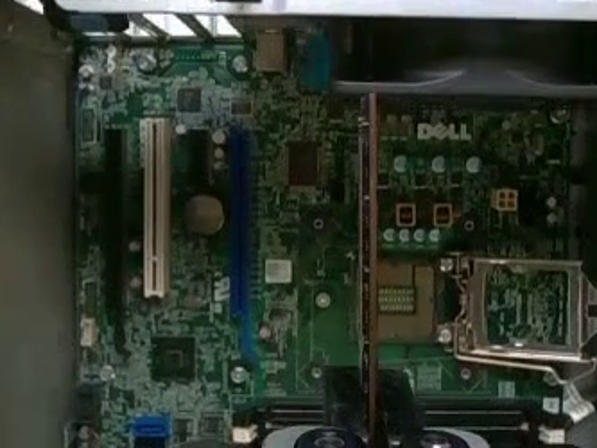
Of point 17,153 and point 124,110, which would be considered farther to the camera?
point 124,110

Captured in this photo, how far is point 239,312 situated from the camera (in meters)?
0.358

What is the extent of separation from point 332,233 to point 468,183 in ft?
0.236

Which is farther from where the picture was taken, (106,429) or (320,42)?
(106,429)

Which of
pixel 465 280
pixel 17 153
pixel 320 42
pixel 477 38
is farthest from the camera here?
pixel 465 280

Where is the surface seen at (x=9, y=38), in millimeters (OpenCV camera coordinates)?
(-117, -75, 283)

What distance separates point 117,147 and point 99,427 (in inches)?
5.57

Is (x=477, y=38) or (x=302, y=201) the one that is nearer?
(x=477, y=38)

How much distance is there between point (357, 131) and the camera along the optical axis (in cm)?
34.8

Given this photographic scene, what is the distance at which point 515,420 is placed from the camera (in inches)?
14.05

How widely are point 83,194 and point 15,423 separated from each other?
11.2 centimetres

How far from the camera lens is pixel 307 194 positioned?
1.157ft

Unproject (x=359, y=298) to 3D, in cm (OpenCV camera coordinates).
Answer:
(3.0, 3.7, 35.6)

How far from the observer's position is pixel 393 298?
1.166 feet

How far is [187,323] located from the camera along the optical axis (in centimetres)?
36.1

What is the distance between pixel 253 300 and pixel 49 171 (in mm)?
116

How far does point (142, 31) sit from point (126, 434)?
202 mm

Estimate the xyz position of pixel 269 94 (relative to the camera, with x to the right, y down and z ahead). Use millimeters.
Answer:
(-14, -64, 348)

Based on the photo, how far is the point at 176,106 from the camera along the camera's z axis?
1.146 feet

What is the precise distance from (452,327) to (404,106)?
4.40 inches

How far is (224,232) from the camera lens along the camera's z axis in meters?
0.355

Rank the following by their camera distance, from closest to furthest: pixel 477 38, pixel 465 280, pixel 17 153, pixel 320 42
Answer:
pixel 477 38 < pixel 17 153 < pixel 320 42 < pixel 465 280

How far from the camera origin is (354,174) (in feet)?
1.150
